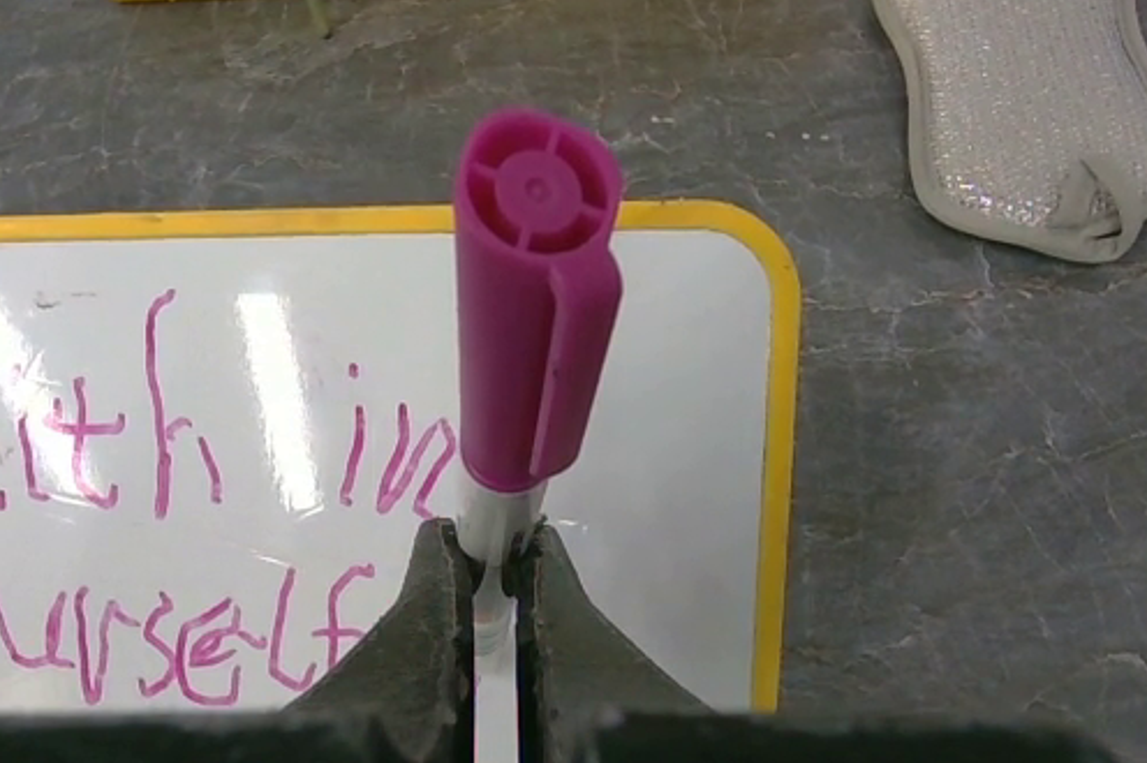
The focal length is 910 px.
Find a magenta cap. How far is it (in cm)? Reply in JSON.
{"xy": [539, 183], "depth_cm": 6.4}
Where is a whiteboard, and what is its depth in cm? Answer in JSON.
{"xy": [107, 465], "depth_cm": 21.7}
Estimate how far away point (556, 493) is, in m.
0.197
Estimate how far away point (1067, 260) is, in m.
0.307
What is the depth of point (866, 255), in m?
0.329
